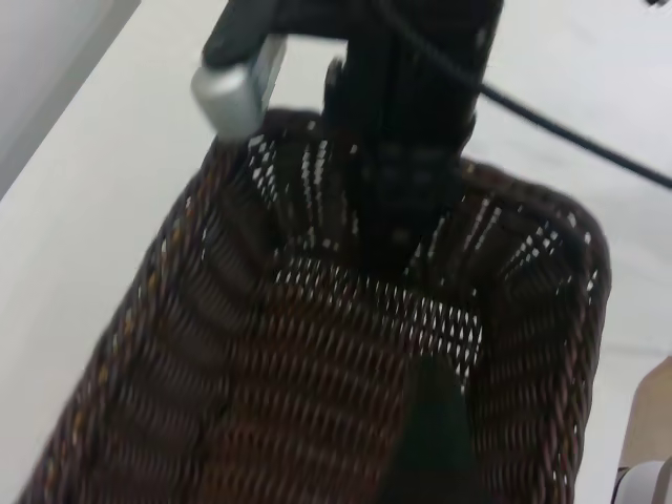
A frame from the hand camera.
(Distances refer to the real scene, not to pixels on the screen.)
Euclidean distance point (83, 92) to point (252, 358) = 34 centimeters.
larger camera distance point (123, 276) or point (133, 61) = Point (133, 61).
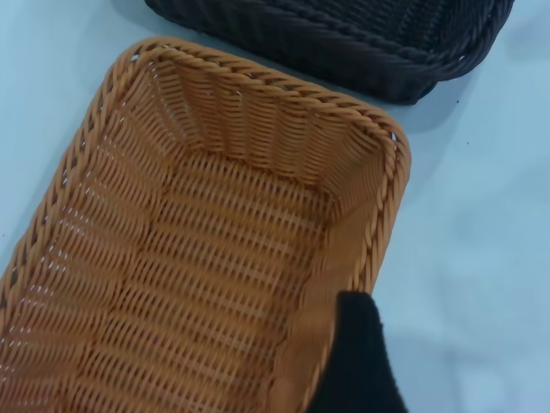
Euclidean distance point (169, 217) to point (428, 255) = 18 centimeters.
